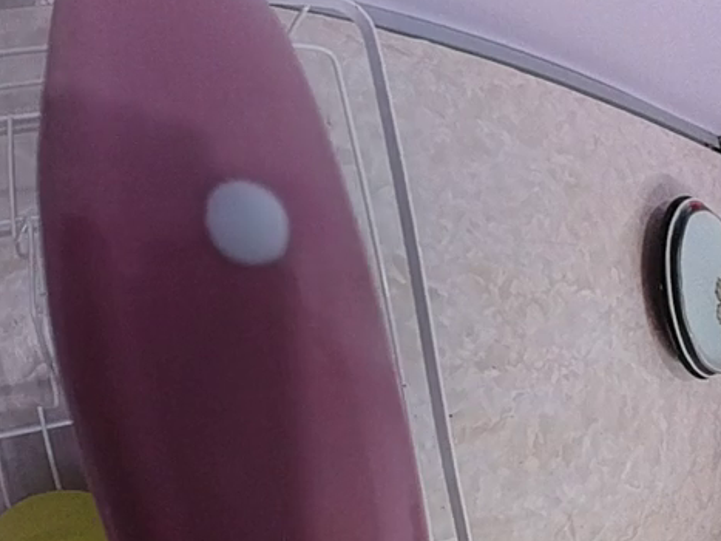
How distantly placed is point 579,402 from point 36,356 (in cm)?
44.2

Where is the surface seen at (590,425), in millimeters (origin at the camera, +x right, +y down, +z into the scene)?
(220, 145, 475)

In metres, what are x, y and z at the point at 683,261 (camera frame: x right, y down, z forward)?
(0.372, -0.013, 0.555)

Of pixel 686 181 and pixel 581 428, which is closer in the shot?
pixel 581 428

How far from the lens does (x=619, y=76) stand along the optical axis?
589mm

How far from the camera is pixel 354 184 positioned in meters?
0.383

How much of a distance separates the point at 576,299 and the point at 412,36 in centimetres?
28.0

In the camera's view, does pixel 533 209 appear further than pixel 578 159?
No

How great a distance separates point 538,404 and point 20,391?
1.282 ft

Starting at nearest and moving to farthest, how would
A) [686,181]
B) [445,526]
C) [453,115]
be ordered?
[445,526], [453,115], [686,181]

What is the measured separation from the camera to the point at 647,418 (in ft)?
1.724

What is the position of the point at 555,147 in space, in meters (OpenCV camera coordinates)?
(0.191, -0.122, 0.506)

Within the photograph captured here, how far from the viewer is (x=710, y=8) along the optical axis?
1.379ft

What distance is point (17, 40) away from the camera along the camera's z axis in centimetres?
28.0

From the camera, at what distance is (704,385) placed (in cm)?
60.6

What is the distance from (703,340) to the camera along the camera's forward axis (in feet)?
1.817

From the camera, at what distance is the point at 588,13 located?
0.454 meters

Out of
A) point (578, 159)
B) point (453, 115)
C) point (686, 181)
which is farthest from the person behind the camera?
point (686, 181)

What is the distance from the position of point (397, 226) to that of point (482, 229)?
8.5 cm

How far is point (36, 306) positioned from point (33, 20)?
0.188 m

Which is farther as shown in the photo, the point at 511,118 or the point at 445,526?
the point at 511,118

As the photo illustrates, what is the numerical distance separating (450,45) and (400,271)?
0.222 meters

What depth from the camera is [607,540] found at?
1.549ft
